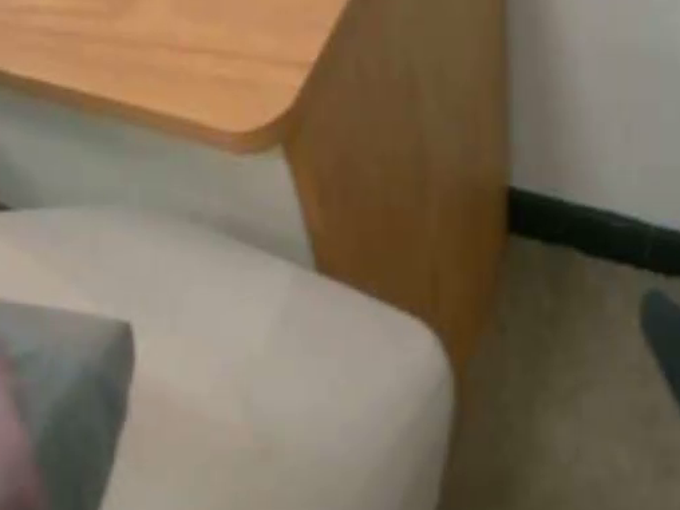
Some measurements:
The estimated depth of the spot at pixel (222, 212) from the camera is forty-one centimetres.
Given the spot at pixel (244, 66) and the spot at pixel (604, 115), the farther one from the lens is the spot at pixel (604, 115).
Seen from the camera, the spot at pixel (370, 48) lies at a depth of thirty-nine centimetres.
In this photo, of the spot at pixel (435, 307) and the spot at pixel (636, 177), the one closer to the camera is the spot at pixel (435, 307).
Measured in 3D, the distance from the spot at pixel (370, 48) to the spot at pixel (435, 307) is twenty-six centimetres.
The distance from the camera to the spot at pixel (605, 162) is seventy centimetres.
